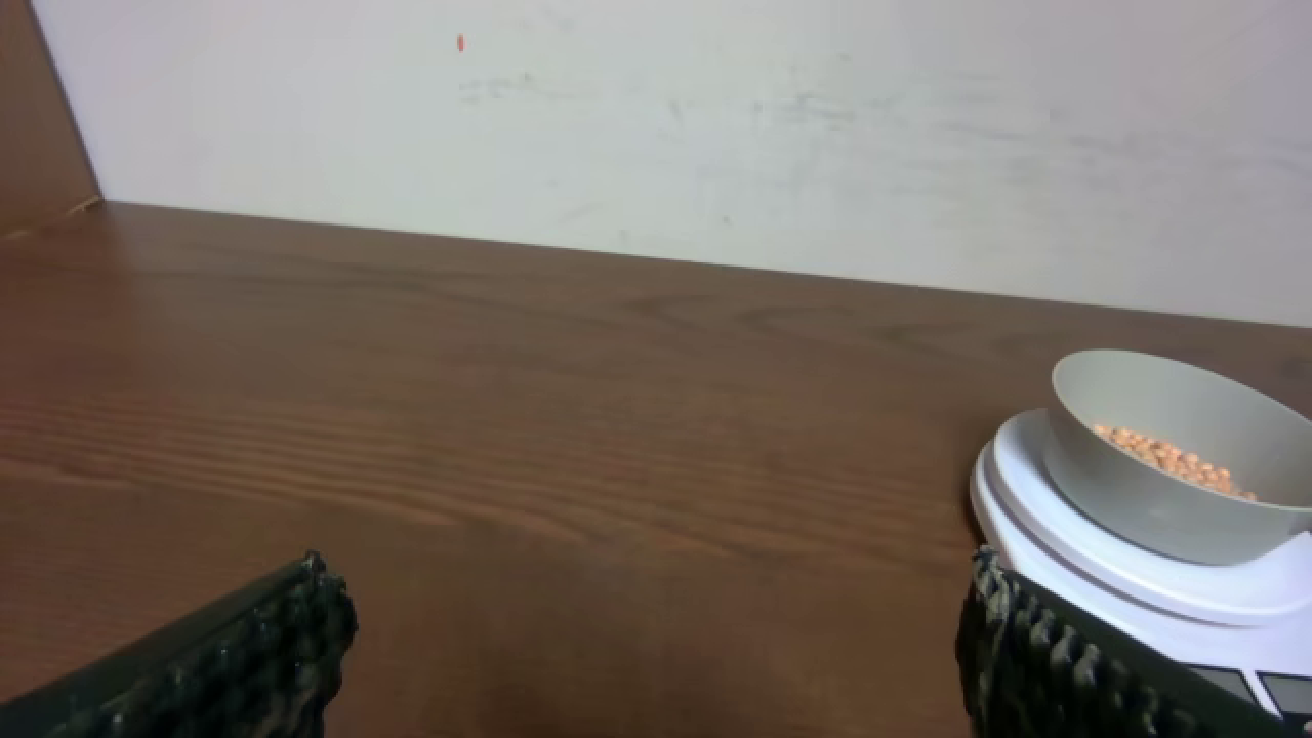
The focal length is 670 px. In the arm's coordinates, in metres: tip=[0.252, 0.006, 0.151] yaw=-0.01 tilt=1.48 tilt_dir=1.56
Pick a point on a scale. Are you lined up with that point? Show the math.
Scale: at (1222, 616)
Going straight down, the gripper lands: below the image
Gap right in the image: about 0.245 m
Gap up in the image: about 0.118 m
Image right, in the arm's axes = (cos(yaw), sin(yaw)) = (cos(-0.01), sin(-0.01)) = (1.000, -0.010)
Image up, in the arm's axes = (-sin(yaw), cos(yaw)) = (0.010, 1.000)
Move = gap right * image right + gap up * image up = 0.245 * (1.000, -0.010) + 0.118 * (0.010, 1.000) = (0.246, 0.116) m
New position = tip + move = (0.252, 0.006) + (0.246, 0.116) = (0.498, 0.122) m
Length of the move = sqrt(0.246^2 + 0.116^2) = 0.272 m
Lined up (within 0.02 m)? 0.272 >= 0.02, so no
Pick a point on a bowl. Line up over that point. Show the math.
Bowl: at (1177, 402)
Going straight down, the gripper lands: below the image
Gap right in the image: about 0.277 m
Gap up in the image: about 0.223 m
Image right, in the arm's axes = (cos(yaw), sin(yaw)) = (cos(-0.01), sin(-0.01)) = (1.000, -0.010)
Image up, in the arm's axes = (-sin(yaw), cos(yaw)) = (0.010, 1.000)
Move = gap right * image right + gap up * image up = 0.277 * (1.000, -0.010) + 0.223 * (0.010, 1.000) = (0.279, 0.220) m
New position = tip + move = (0.252, 0.006) + (0.279, 0.220) = (0.531, 0.226) m
Length of the move = sqrt(0.279^2 + 0.220^2) = 0.355 m
Already lined up (within 0.02 m)? 0.355 >= 0.02, so no
